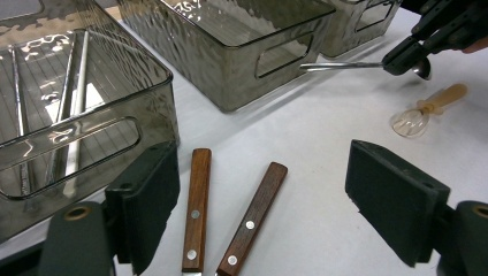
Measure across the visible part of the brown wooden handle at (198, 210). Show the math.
Real span: about 1.3 cm
Edges: (187, 209), (206, 211)
Span in pixels = sqrt((206 - 187)^2 + (211 - 209)^2) = 19 px
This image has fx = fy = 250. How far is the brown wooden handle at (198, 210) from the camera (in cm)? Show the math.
Distance = focal length * real span / span in pixels = 250 * 1.3 / 19 = 17.1 cm
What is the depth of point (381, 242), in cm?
18.6
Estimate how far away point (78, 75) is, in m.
0.277
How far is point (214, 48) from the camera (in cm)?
21.6
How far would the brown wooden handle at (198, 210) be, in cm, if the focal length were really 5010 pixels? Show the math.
Distance = focal length * real span / span in pixels = 5010 * 1.3 / 19 = 342.8 cm
